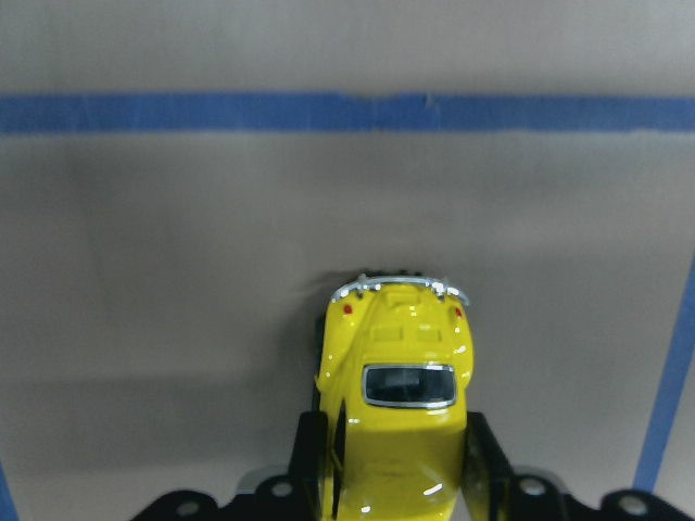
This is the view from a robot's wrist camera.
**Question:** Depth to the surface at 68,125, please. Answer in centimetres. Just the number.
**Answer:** 14.0

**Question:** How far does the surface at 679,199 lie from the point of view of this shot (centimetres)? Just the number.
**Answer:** 16.4

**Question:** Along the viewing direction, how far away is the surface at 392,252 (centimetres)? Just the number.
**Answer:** 16.2

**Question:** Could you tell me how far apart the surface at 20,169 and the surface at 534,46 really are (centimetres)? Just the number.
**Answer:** 15.1

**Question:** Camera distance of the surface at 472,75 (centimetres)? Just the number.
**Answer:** 14.3

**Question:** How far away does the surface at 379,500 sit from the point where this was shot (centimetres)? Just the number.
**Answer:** 13.3

